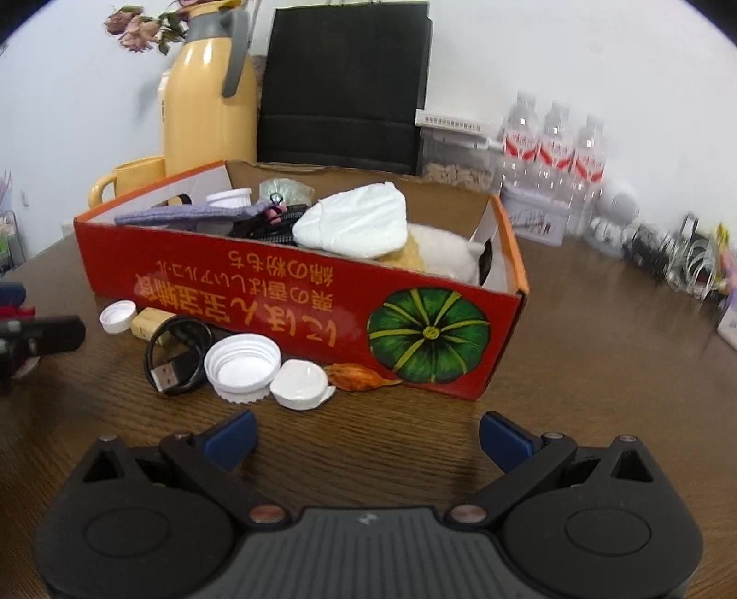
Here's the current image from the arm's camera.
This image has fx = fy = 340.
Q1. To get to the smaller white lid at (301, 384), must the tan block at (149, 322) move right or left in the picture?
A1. Right.

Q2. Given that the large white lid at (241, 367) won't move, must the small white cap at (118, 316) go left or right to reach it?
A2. Right.

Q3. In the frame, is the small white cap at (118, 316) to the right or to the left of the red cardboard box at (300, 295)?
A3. Left.

